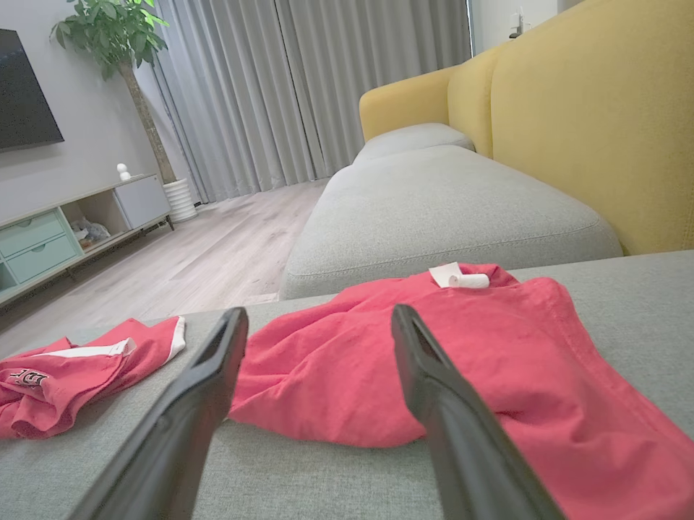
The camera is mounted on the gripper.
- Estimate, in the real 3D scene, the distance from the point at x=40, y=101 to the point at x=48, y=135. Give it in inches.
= 8.8
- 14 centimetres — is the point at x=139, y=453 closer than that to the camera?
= Yes.
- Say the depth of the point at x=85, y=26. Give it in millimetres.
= 2591
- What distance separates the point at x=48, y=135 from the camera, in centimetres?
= 224.0
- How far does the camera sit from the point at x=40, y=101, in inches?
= 87.3
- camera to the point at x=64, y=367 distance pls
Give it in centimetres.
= 31.1
